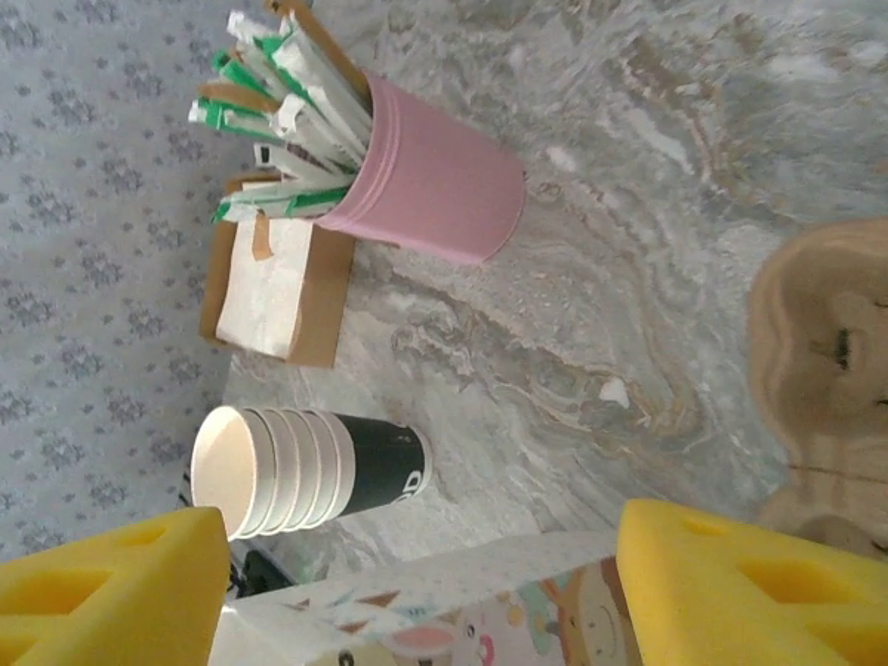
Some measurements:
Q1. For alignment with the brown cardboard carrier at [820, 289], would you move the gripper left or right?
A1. right

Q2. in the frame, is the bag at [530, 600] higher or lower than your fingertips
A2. lower

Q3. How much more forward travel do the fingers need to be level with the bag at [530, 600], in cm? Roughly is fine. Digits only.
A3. 8

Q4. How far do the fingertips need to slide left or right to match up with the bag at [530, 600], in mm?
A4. 43 right

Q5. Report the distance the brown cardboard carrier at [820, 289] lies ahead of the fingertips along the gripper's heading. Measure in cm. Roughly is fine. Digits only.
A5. 17

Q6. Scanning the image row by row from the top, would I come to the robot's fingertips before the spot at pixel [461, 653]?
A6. yes

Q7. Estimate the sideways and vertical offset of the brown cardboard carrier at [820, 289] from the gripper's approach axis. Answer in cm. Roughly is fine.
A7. 19 right; 3 down

